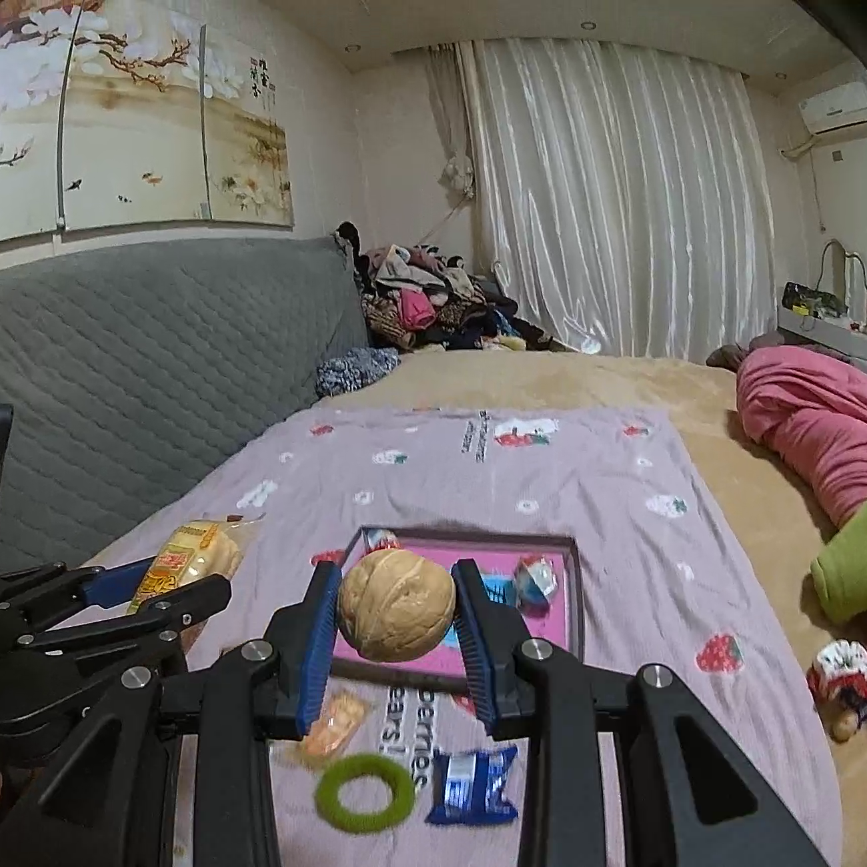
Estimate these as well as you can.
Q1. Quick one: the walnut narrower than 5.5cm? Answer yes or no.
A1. Yes

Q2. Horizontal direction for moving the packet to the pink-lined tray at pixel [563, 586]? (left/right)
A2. right

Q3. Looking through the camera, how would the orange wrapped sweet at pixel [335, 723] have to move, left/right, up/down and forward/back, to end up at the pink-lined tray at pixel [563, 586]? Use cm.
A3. right 26.2, up 8.6 and forward 14.6

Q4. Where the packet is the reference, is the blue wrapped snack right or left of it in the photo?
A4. right

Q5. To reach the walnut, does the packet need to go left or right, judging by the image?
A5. right

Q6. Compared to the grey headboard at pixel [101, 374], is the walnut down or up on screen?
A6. down

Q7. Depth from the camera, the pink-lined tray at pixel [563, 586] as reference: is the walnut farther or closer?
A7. closer

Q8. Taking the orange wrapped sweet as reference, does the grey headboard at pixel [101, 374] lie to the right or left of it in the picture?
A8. left

